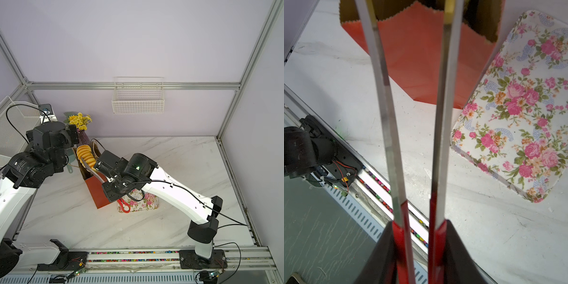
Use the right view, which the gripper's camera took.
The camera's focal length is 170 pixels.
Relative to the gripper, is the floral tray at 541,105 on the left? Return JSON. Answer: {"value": false}
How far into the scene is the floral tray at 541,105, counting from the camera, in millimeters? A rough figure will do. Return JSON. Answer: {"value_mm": 327}
